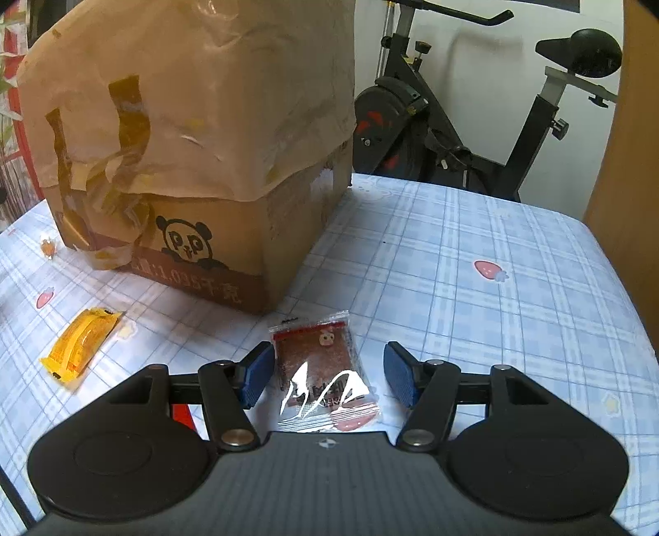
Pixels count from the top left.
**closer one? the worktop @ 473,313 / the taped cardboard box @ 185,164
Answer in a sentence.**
It looks like the taped cardboard box is nearer.

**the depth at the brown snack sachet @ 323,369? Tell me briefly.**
About 16.1 cm from the camera.

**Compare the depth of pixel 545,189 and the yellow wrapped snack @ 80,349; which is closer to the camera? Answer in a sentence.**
That's the yellow wrapped snack @ 80,349.

